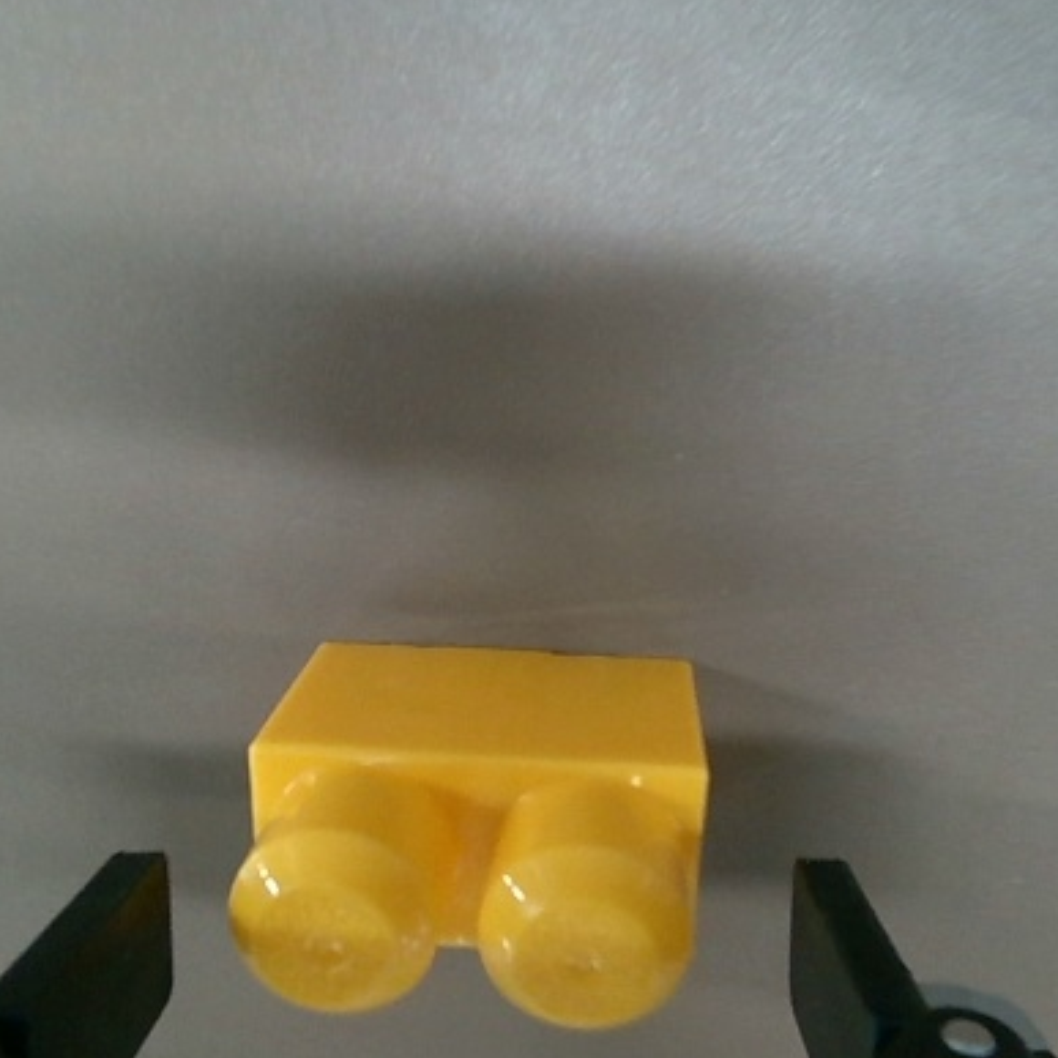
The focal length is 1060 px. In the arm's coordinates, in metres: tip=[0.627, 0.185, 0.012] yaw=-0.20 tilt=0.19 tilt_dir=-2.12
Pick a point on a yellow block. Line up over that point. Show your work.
Yellow block: pixel (498, 799)
Spot straight below the gripper: (486, 882)
Offset right in the picture ≈ 0.003 m
Offset up in the picture ≈ 0.020 m
Picture right, in the arm's axes = (cos(yaw), sin(yaw)) = (cos(-0.20), sin(-0.20)) = (0.980, -0.199)
Picture up, in the arm's axes = (-sin(yaw), cos(yaw)) = (0.199, 0.980)
Move = offset right × picture right + offset up × picture up = 0.003 × (0.980, -0.199) + 0.020 × (0.199, 0.980) = (0.007, 0.019) m
Target = tip + move = (0.627, 0.185) + (0.007, 0.019) = (0.634, 0.204) m
Distance to move = √(0.007² + 0.019²) = 0.02025 m
Already lined up (within 0.02 m)? 0.02025 ≥ 0.02, so no
